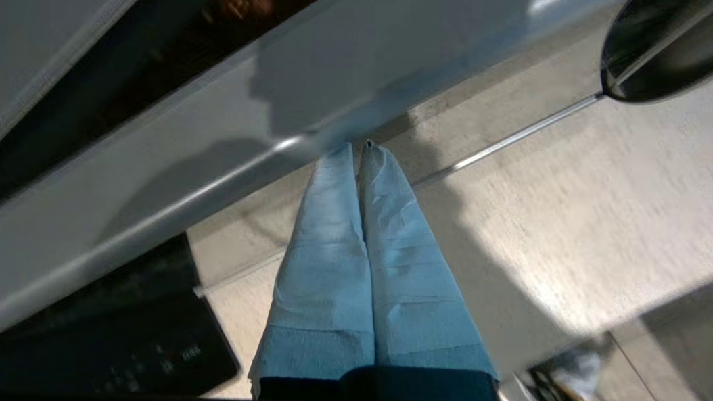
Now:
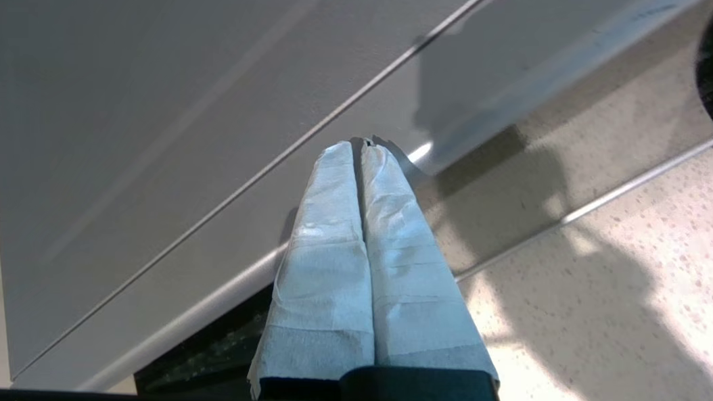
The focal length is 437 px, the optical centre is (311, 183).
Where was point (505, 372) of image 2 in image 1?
hidden
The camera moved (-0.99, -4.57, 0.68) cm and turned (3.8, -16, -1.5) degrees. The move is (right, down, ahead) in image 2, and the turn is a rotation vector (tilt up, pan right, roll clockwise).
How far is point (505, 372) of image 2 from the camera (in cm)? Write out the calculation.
Same point in image 1: hidden, so can't triangulate
Estimated depth ≈ 34.5 cm
